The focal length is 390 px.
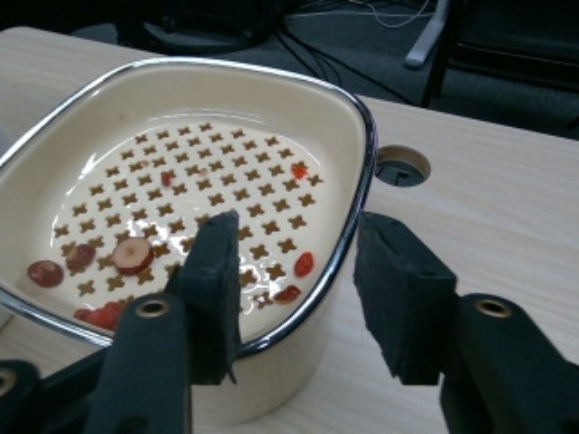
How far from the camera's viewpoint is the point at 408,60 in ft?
5.023

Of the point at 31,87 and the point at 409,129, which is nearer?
the point at 409,129

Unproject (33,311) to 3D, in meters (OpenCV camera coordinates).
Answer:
(-0.082, 0.030, 0.120)

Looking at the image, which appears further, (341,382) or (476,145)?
(476,145)

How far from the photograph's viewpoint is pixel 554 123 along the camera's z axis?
133.0cm

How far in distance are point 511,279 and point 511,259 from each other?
0.017 meters

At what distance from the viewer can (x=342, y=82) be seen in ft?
4.933

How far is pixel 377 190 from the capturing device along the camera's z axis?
0.316 m

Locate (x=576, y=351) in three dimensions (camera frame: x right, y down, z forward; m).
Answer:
(0.165, 0.078, 0.237)

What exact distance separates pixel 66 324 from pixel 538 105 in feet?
5.333

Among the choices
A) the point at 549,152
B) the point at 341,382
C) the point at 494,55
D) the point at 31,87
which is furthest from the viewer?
the point at 494,55

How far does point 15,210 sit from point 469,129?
1.160 feet

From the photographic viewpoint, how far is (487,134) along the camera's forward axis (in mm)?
359

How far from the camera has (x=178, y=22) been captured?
1716 mm

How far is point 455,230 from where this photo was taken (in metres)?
0.291

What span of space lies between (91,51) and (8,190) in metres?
0.370

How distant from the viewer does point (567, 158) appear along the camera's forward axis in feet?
1.114
